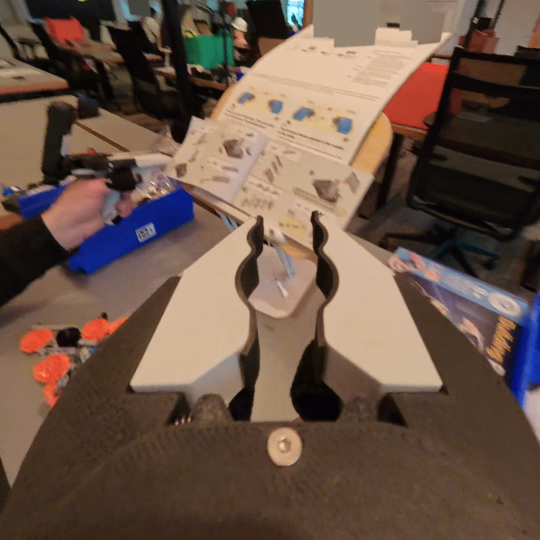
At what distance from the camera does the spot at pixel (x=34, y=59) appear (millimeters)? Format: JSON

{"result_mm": 3936}

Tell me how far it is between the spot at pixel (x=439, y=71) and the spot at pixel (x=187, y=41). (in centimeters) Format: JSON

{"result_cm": 254.5}

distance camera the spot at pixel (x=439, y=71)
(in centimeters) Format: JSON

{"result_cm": 122.4}

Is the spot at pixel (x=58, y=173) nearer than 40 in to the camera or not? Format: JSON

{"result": true}

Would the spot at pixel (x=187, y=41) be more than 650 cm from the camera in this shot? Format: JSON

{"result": false}

